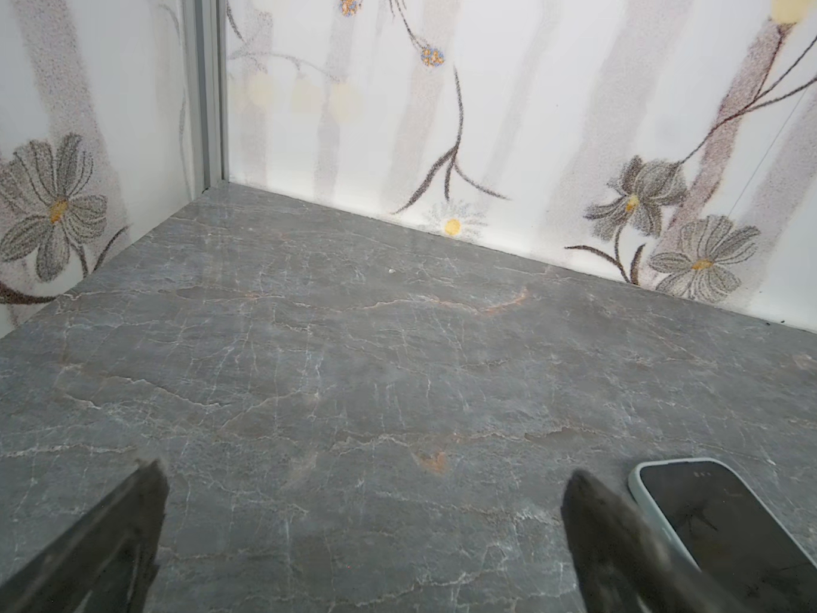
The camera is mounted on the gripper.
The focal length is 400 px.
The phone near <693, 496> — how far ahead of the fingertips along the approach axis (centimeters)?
Roughly 8.4 centimeters
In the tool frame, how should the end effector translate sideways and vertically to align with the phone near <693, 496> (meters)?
Right: 0.191 meters, down: 0.131 meters
